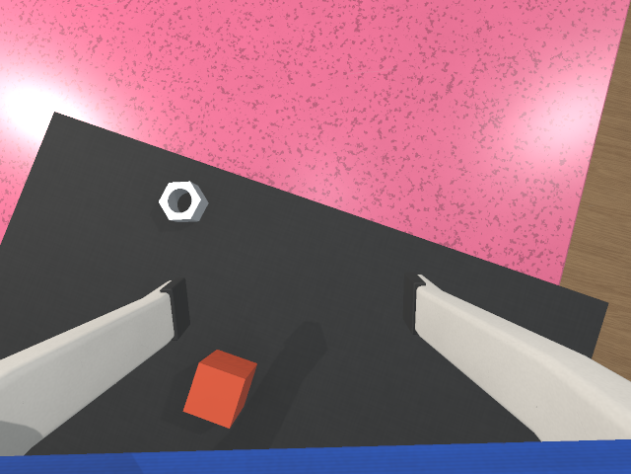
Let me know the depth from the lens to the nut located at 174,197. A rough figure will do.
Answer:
Approximately 23 centimetres.
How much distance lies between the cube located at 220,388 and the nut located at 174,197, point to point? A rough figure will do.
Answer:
Approximately 13 centimetres.
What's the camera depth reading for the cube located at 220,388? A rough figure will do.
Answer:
Approximately 20 centimetres.
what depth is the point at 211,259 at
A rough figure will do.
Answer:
Approximately 23 centimetres.
